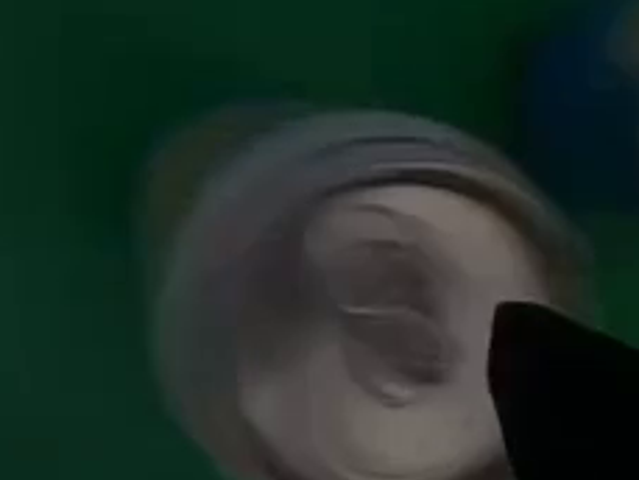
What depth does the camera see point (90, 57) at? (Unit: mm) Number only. 234
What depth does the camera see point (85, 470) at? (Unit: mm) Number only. 254
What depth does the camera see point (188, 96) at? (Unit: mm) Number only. 243
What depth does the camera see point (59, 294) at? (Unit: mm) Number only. 244
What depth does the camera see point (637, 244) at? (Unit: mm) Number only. 282
